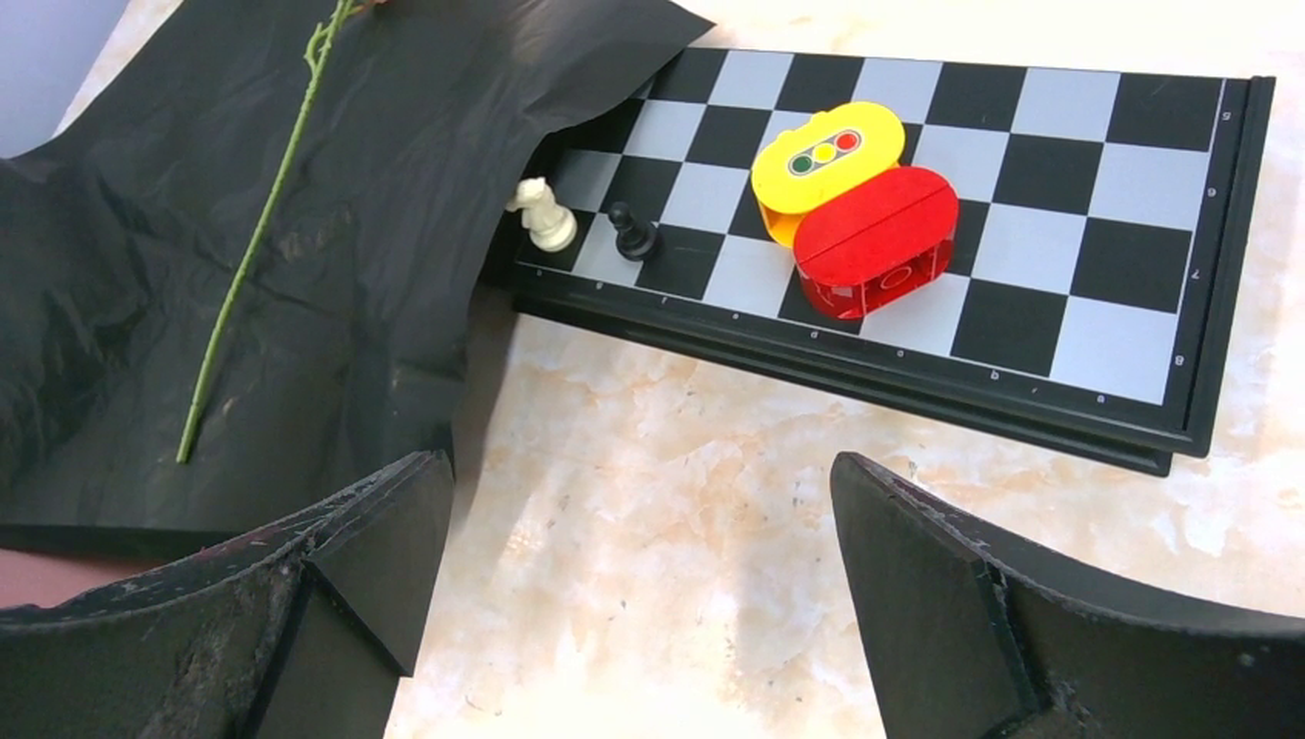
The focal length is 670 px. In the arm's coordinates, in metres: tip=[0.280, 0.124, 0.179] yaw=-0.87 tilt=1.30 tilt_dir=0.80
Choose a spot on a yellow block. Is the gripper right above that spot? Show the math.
Yellow block: pixel (822, 157)
Going straight down, the gripper lands at: (762, 564)
Gap right in the picture ≈ 0.048 m
Gap up in the picture ≈ 0.150 m
Picture right, in the arm's axes = (cos(yaw), sin(yaw)) = (cos(-0.87), sin(-0.87)) = (0.645, -0.764)
Picture up, in the arm's axes = (-sin(yaw), cos(yaw)) = (0.764, 0.645)
Move = gap right · picture right + gap up · picture up = 0.048 · (0.645, -0.764) + 0.150 · (0.764, 0.645) = (0.146, 0.060) m
New position = tip + move = (0.280, 0.124) + (0.146, 0.060) = (0.426, 0.184) m
Distance to move = √(0.146² + 0.060²) = 0.158 m
Lined up (within 0.02 m)? 0.158 ≥ 0.02, so no
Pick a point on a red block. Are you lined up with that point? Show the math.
Red block: pixel (871, 242)
Going straight down, the gripper lands at: (762, 564)
Gap right in the picture ≈ 0.062 m
Gap up in the picture ≈ 0.107 m
Picture right, in the arm's axes = (cos(yaw), sin(yaw)) = (cos(-0.87), sin(-0.87)) = (0.645, -0.764)
Picture up, in the arm's axes = (-sin(yaw), cos(yaw)) = (0.764, 0.645)
Move = gap right · picture right + gap up · picture up = 0.062 · (0.645, -0.764) + 0.107 · (0.764, 0.645) = (0.122, 0.022) m
New position = tip + move = (0.280, 0.124) + (0.122, 0.022) = (0.402, 0.146) m
Distance to move = √(0.122² + 0.022²) = 0.124 m
Lined up (within 0.02 m)? 0.124 ≥ 0.02, so no
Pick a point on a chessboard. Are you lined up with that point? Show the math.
Chessboard: pixel (1053, 347)
Going straight down, the gripper lands at: (762, 564)
Gap right in the picture ≈ 0.123 m
Gap up in the picture ≈ 0.070 m
Picture right, in the arm's axes = (cos(yaw), sin(yaw)) = (cos(-0.87), sin(-0.87)) = (0.645, -0.764)
Picture up, in the arm's axes = (-sin(yaw), cos(yaw)) = (0.764, 0.645)
Move = gap right · picture right + gap up · picture up = 0.123 · (0.645, -0.764) + 0.070 · (0.764, 0.645) = (0.133, -0.049) m
New position = tip + move = (0.280, 0.124) + (0.133, -0.049) = (0.413, 0.075) m
Distance to move = √(0.133² + (-0.049)²) = 0.142 m
Lined up (within 0.02 m)? 0.142 ≥ 0.02, so no
